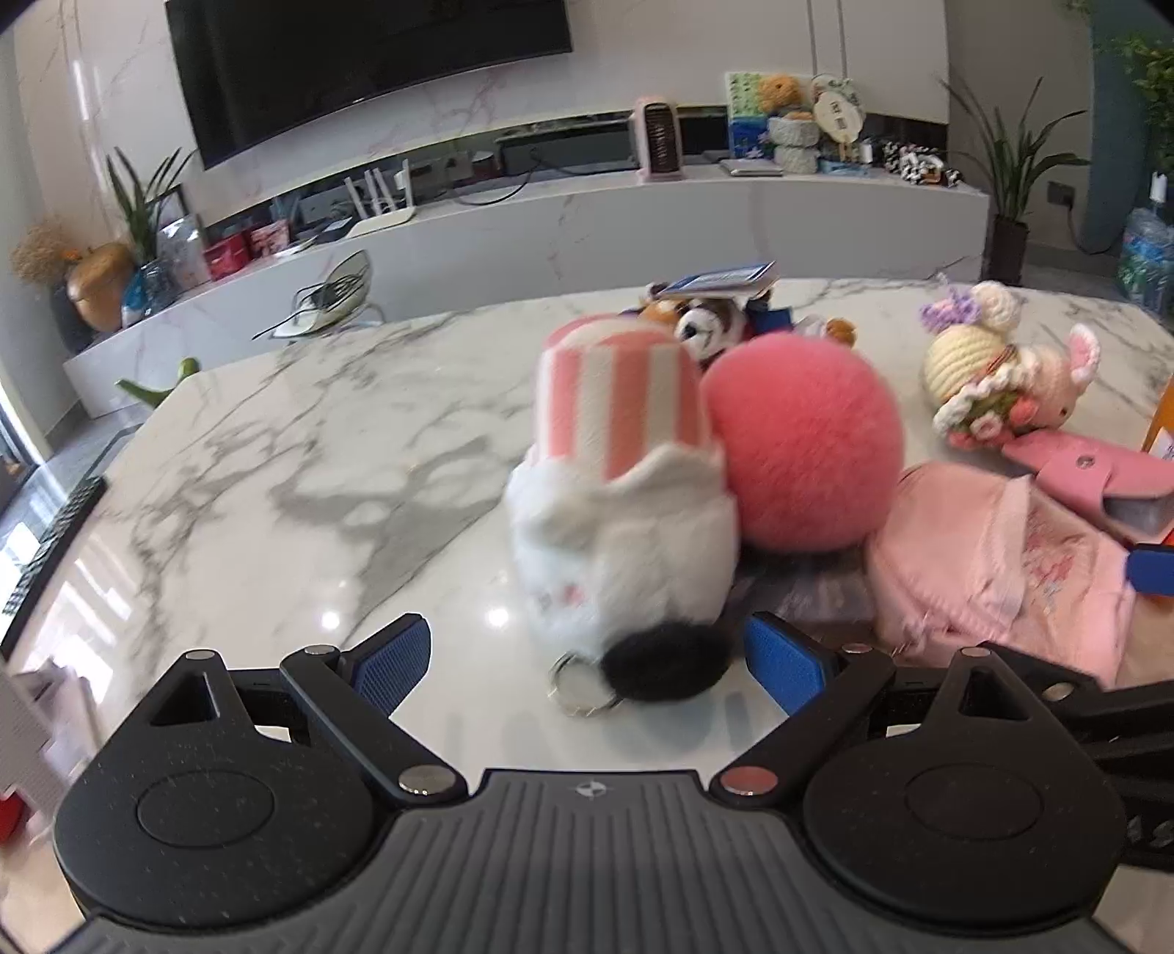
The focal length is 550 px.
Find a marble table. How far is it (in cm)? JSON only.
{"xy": [293, 469], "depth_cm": 31.6}
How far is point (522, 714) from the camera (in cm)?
18.2
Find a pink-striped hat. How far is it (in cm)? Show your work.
Position in the image: (621, 394)
Endpoints: (537, 396), (701, 399)
Span in the image = sqrt((701 - 537)**2 + (399 - 396)**2) = 164 px
True span ~ 4.8 cm
Depth = focal length * true span / span in the image = 550 * 4.8 / 164 = 16.1 cm
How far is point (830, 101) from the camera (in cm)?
113.2
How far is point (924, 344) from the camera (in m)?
0.327
